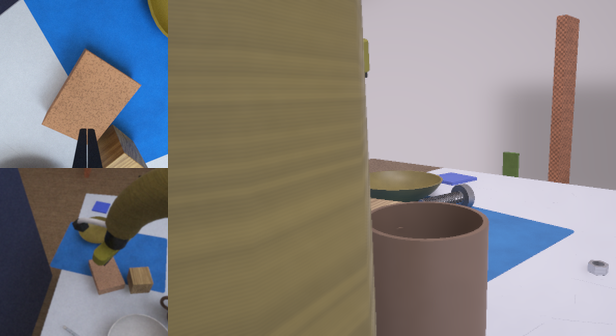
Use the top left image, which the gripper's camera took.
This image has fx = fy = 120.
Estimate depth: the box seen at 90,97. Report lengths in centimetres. approx. 17.1 cm
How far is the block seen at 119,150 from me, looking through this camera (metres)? approx. 0.177 m
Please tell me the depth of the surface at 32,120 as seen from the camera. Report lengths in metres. approx. 0.217 m
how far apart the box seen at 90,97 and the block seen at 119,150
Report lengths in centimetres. approx. 8.7 cm
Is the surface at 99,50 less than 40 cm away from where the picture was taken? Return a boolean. true
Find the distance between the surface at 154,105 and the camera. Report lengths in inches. approx. 8.6 in
